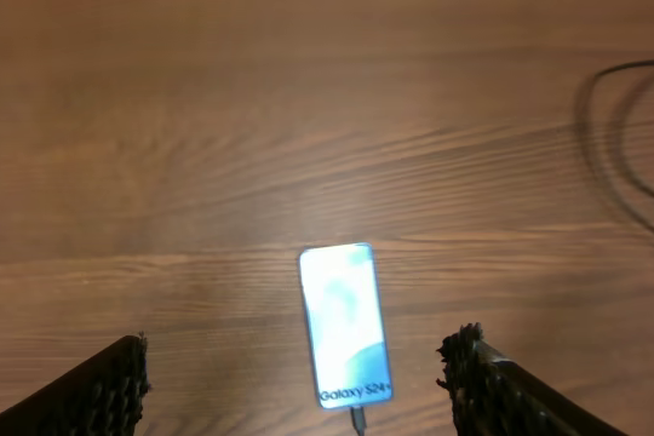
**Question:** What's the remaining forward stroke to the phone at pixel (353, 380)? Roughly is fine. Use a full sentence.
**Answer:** Along where the gripper points, the separation between its tips and the phone at pixel (353, 380) is 21 centimetres.

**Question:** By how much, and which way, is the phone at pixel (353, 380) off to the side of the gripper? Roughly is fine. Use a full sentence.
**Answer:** For the fingers to line up with the phone at pixel (353, 380), the hand should shift 7 centimetres to the right.

